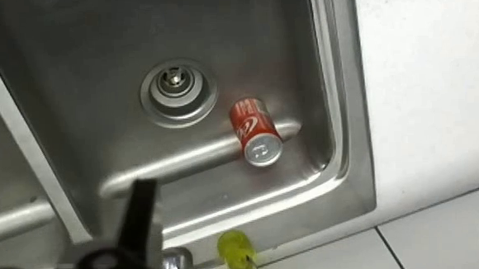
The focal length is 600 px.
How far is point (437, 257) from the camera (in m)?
0.87
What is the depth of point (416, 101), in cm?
81.4
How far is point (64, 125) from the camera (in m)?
0.84
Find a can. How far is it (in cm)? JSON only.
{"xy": [249, 118], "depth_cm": 87.6}
